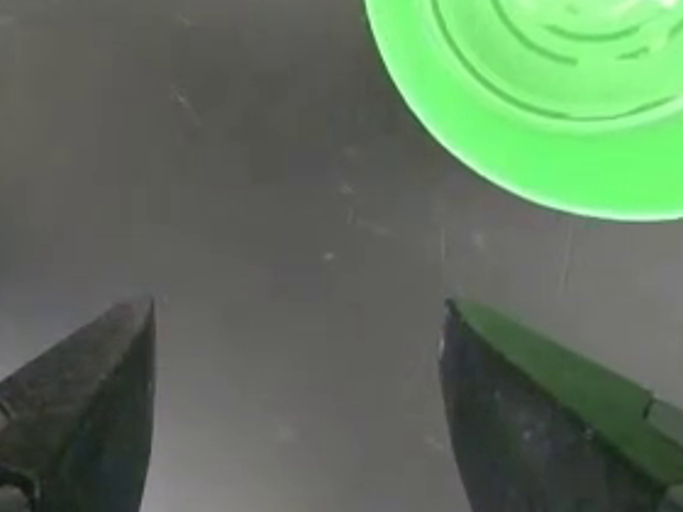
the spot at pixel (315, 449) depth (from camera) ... 26.4 cm
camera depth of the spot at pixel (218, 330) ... 25.6 cm
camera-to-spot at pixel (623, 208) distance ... 20.3 cm
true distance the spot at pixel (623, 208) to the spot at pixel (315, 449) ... 12.3 cm
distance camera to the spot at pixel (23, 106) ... 24.2 cm
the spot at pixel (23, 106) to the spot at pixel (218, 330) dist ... 9.7 cm
